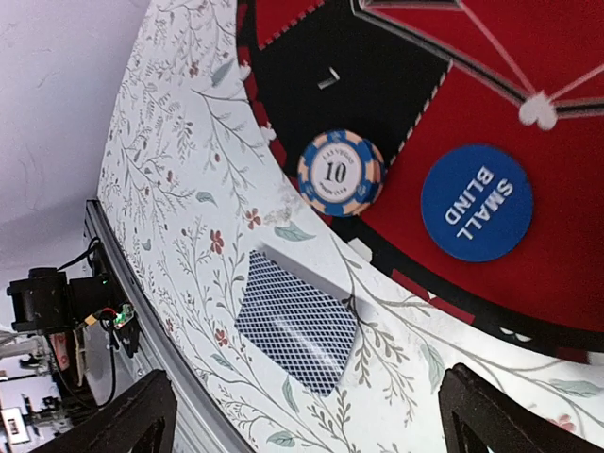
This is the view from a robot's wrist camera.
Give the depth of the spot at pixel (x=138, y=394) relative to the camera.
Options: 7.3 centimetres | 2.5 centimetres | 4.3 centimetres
7.3 centimetres

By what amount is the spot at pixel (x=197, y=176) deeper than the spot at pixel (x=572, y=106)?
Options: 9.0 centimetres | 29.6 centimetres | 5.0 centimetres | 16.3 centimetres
16.3 centimetres

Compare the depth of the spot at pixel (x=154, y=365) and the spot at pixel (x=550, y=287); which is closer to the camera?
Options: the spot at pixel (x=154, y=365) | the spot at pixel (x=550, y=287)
the spot at pixel (x=550, y=287)

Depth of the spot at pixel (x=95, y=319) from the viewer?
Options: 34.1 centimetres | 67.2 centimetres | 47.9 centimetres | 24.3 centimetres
34.1 centimetres

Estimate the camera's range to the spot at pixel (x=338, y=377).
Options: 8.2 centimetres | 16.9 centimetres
16.9 centimetres

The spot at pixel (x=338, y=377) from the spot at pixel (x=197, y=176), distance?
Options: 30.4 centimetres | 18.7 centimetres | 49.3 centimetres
18.7 centimetres

